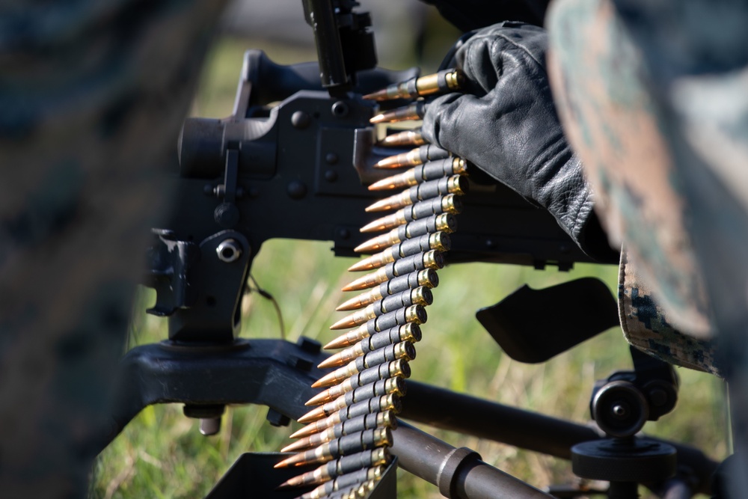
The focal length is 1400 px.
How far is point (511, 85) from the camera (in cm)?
87.2
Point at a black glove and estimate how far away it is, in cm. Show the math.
Pixel: (517, 127)
Edges: (463, 40), (600, 259)
Apparent size = sqrt((600 - 463)**2 + (259 - 40)**2) = 258 px
Actual size ~ 16.1 cm
Distance from the camera = focal length * actual size / apparent size = 1400 * 16.1 / 258 = 87.4 cm
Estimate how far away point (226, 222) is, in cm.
100.9
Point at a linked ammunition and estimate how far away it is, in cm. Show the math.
Pixel: (354, 413)
Edges: (291, 437), (409, 374)
Apparent size = sqrt((409 - 291)**2 + (437 - 374)**2) = 134 px
Actual size ~ 8.9 cm
Distance from the camera = focal length * actual size / apparent size = 1400 * 8.9 / 134 = 93.0 cm
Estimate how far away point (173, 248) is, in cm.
100.3
